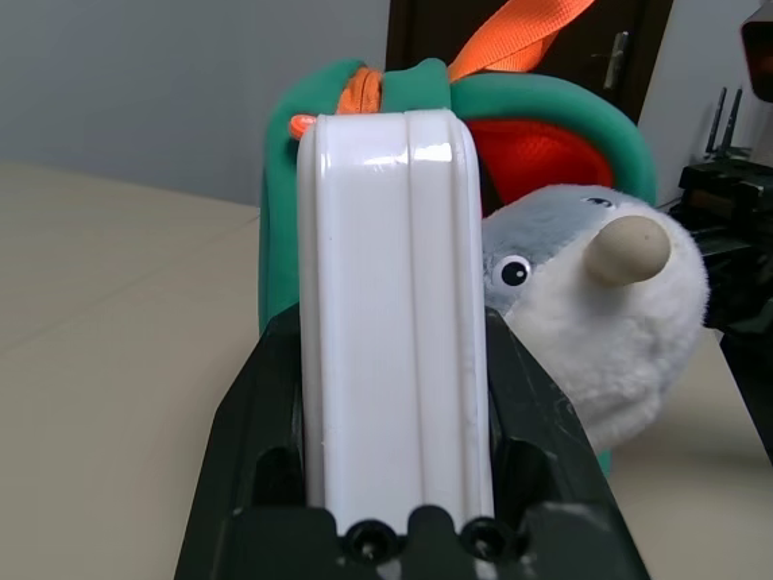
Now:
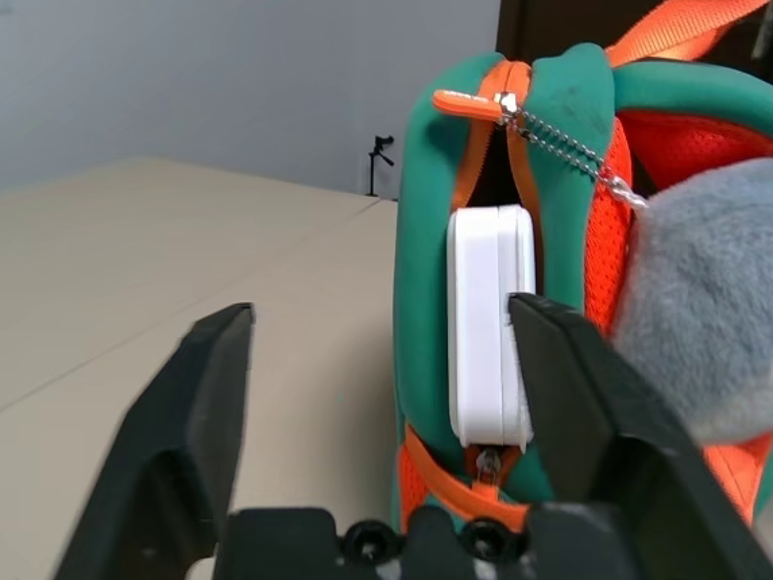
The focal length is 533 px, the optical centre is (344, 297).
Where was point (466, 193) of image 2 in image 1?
moved
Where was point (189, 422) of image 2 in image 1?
on the gripper
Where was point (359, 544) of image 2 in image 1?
on the gripper
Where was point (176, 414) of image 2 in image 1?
on the gripper
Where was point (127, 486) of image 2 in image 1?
on the gripper
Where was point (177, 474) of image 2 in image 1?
on the gripper
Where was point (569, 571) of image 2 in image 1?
on the gripper
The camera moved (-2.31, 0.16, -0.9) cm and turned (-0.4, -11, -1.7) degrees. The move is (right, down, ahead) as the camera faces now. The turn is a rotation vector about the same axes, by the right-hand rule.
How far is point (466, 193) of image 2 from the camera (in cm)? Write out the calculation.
Same point in image 1: it moved, so can't triangulate
Depth by eye ≈ 22.4 cm
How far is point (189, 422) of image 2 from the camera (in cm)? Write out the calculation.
Same point in image 1: it moves with the camera, so can't triangulate
Depth by eye ≈ 9.1 cm
